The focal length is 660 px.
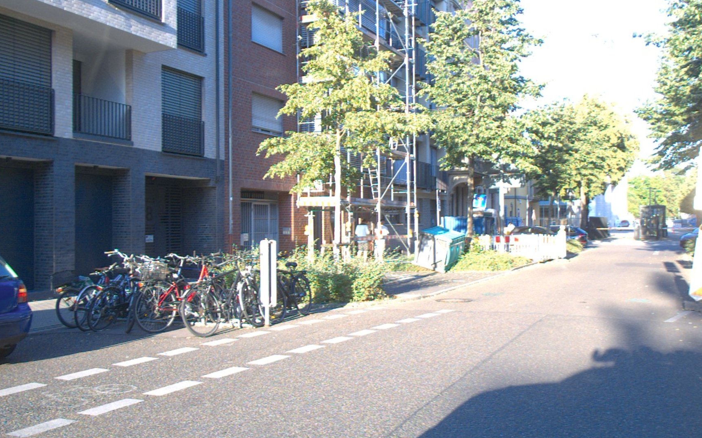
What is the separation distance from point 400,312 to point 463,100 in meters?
15.2

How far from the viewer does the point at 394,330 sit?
387 inches

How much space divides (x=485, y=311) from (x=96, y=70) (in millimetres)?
11739

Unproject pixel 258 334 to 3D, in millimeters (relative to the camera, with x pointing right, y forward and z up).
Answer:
(-1349, 9746, -1611)

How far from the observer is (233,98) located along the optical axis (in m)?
20.5

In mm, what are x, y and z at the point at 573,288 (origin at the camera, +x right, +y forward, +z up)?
(5288, 15638, -1589)

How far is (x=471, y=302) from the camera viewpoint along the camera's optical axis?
13358mm

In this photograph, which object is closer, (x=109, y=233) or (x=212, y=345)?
(x=212, y=345)

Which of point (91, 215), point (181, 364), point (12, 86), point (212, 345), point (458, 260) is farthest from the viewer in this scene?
point (458, 260)

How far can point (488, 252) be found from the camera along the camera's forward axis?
2467 centimetres

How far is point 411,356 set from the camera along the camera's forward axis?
7.60 metres

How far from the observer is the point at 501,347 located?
316 inches

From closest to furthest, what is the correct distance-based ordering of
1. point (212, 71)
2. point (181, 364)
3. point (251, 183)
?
point (181, 364)
point (212, 71)
point (251, 183)

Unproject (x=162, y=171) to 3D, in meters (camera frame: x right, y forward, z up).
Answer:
(-4.98, 17.59, 1.20)

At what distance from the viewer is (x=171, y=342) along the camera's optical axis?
9.31 meters

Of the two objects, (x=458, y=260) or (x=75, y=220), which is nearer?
(x=75, y=220)

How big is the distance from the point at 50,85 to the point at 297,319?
7893 millimetres

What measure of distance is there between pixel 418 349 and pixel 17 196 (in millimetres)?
10441

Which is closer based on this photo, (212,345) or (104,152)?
(212,345)

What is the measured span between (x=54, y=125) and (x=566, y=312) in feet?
36.8

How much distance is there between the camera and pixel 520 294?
581 inches

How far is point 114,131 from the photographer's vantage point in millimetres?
16873

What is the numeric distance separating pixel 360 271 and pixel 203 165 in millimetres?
7322
